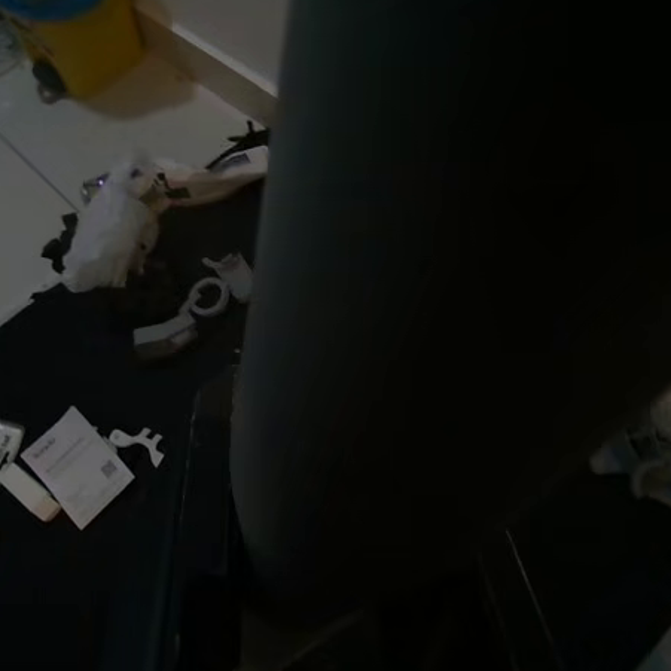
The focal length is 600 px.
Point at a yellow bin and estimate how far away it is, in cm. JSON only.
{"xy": [94, 46], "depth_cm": 82.7}
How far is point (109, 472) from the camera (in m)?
0.60
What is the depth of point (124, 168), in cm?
66.8
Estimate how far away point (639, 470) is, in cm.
50.7
